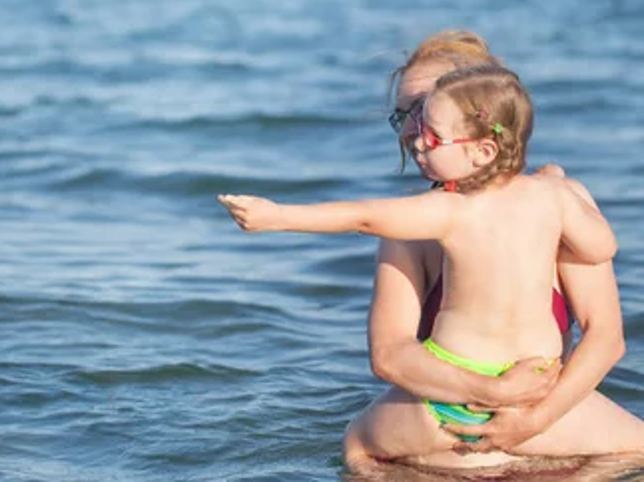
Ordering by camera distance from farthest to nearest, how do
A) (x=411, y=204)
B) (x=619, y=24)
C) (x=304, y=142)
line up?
(x=619, y=24) → (x=304, y=142) → (x=411, y=204)

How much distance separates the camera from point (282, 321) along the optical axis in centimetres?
711

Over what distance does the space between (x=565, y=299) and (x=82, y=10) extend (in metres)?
17.7

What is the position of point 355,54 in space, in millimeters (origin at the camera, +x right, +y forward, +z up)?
(367, 16865, 2013)

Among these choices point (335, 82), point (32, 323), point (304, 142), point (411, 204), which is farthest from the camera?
point (335, 82)

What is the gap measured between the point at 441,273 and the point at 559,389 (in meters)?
0.48

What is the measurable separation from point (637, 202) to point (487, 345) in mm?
5038

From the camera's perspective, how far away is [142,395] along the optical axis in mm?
6080

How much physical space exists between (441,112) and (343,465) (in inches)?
55.0

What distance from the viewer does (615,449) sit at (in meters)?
5.01

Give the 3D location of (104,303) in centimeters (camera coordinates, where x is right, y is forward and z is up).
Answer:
(-101, 726, -29)

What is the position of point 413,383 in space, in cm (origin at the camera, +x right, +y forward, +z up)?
(26, 453, -41)

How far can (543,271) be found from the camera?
14.7 feet

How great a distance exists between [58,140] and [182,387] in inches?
223

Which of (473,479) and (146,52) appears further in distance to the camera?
(146,52)

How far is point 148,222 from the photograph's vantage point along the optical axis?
29.5ft

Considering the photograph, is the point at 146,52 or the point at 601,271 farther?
the point at 146,52

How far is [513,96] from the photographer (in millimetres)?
4274

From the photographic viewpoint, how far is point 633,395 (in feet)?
20.0

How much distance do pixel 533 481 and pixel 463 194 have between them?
3.26 feet

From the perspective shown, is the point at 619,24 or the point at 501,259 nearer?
the point at 501,259

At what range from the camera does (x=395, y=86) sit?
15.9ft

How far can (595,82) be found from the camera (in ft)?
46.7
